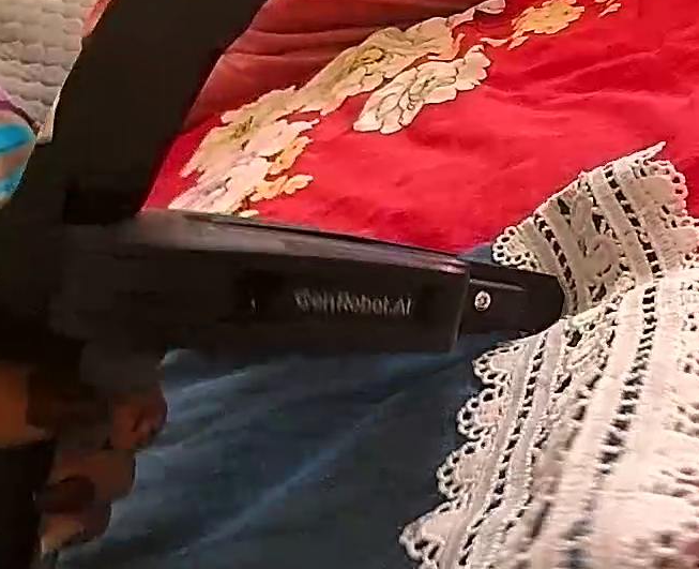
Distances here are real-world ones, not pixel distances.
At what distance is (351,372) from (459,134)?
0.670ft

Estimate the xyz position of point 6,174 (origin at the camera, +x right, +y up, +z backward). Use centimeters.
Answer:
(-45.3, 16.9, -78.1)

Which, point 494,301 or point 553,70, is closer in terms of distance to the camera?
point 494,301

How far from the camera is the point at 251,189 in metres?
0.461

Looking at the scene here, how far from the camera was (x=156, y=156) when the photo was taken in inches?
4.97

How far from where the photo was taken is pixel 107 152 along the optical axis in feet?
0.403

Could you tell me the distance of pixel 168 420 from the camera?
0.234m

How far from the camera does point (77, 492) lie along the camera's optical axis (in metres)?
0.154

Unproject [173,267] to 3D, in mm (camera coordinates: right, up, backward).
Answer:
(-32, 4, -119)

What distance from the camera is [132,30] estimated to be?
4.74 inches

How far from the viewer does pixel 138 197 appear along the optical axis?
0.416 ft

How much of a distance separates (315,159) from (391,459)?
0.319m

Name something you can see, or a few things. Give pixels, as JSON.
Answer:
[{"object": "lace hem", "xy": [597, 412]}]

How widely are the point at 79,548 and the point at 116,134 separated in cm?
14.5

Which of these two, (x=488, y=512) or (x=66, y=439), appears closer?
(x=488, y=512)

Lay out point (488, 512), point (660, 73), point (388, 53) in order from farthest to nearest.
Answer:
1. point (388, 53)
2. point (660, 73)
3. point (488, 512)

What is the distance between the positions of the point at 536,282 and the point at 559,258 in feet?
0.034

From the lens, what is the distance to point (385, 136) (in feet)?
1.367
